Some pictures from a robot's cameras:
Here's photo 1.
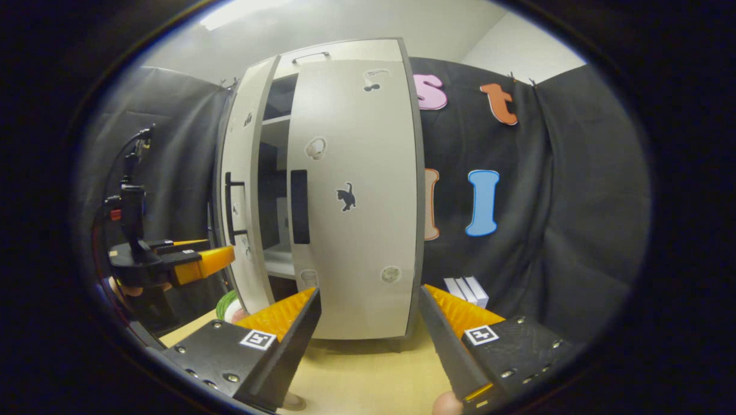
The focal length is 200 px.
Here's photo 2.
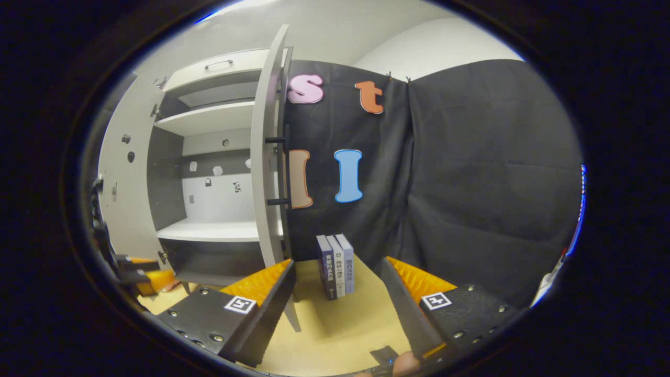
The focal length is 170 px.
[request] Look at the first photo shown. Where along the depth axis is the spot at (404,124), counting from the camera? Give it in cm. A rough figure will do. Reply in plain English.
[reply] 35 cm or so.
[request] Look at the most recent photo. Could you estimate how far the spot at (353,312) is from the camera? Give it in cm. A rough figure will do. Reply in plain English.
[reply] It's roughly 43 cm from the lens.
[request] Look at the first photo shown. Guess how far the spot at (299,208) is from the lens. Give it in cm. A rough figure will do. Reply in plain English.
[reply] Maybe 36 cm.
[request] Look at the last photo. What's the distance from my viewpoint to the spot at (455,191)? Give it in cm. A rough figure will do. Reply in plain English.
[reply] Depth: 66 cm.
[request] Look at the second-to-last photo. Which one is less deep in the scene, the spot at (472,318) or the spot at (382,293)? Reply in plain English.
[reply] That would be the spot at (472,318).
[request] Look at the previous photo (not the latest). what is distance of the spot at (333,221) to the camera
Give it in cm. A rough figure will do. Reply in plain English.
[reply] Maybe 37 cm.
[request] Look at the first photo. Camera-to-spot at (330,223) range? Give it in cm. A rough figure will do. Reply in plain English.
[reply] 37 cm, roughly.
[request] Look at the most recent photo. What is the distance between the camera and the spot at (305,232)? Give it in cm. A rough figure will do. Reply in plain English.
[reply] It's about 80 cm away.
